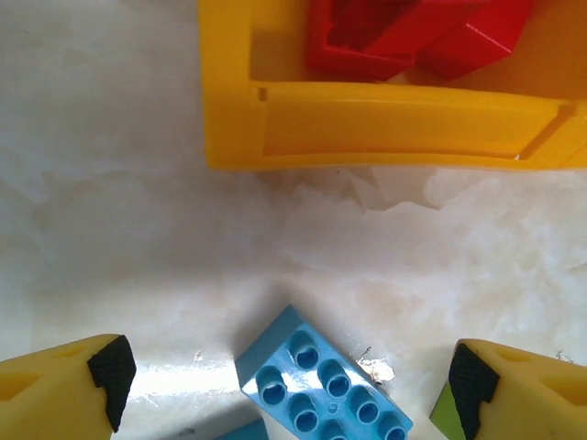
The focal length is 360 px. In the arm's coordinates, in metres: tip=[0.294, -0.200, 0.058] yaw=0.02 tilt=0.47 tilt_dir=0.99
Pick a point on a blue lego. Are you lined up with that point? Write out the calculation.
Blue lego: pixel (316, 391)
Spot straight below the gripper: (257, 304)
Offset right in the picture ≈ 0.018 m
Offset up in the picture ≈ -0.028 m
Picture right, in the arm's axes = (cos(yaw), sin(yaw)) = (cos(0.02), sin(0.02)) = (1.000, 0.020)
Picture up, in the arm's axes = (-sin(yaw), cos(yaw)) = (-0.020, 1.000)
Move = offset right · picture right + offset up · picture up = 0.018 · (1.000, 0.020) + (-0.028) · (-0.020, 1.000) = (0.019, -0.028) m
New position = tip + move = (0.294, -0.200) + (0.019, -0.028) = (0.313, -0.228) m
Distance to move = √(0.019² + (-0.028)²) = 0.034 m
Lined up (within 0.02 m)? 0.034 ≥ 0.02, so no
